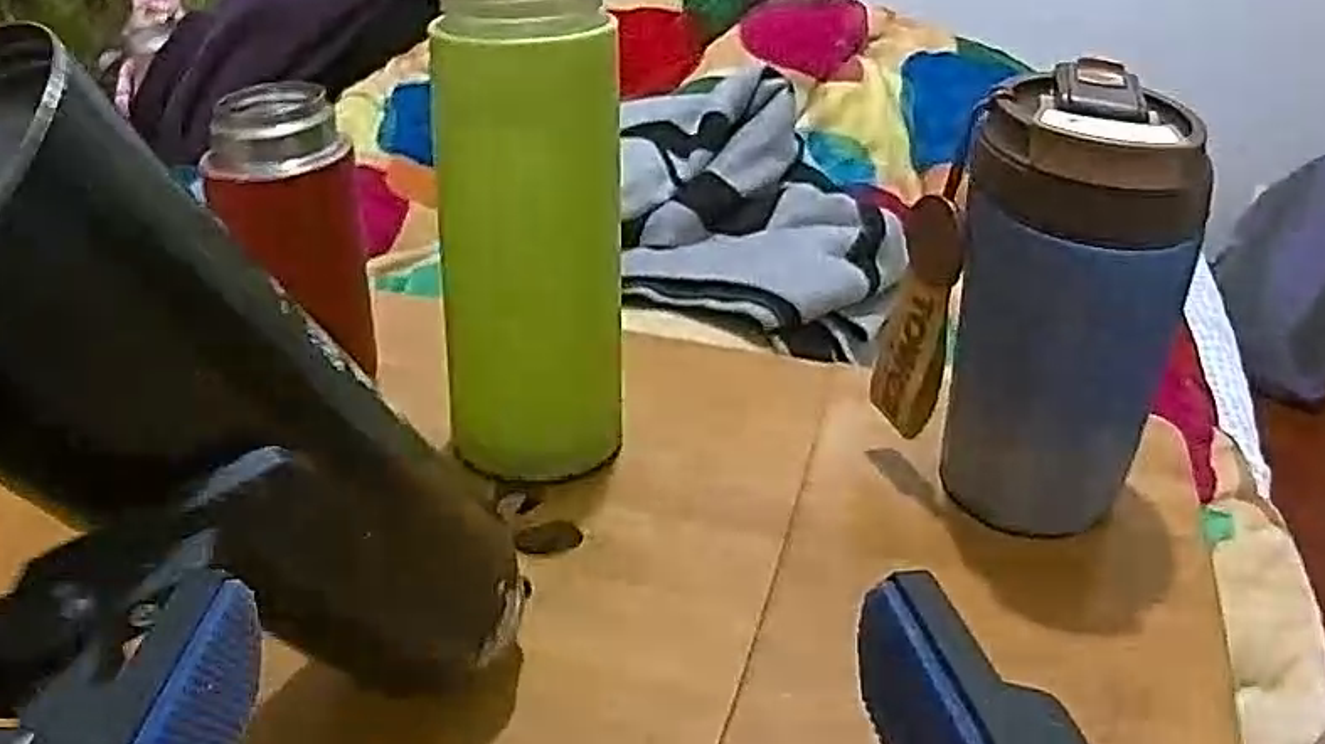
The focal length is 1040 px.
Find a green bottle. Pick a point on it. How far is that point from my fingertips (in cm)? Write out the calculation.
Where the fingertips would meet: pixel (559, 616), depth: about 12.9 cm
Green bottle: pixel (521, 36), depth: about 30.7 cm
Forward = object depth - fingertip depth = 30.7 - 12.9 = 17.8 cm
Right of the fingertips: about -1.0 cm
Down from the fingertips: about -12.6 cm
Distance = sqrt(forward^2 + right^2 + down^2) = sqrt(17.8^2 + (-1.0)^2 + (-12.6)^2) = 21.8 cm
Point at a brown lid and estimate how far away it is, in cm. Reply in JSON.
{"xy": [1091, 157], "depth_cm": 26.8}
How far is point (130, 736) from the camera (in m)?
0.09
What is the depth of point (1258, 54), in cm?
154.9
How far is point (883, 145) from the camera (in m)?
0.95
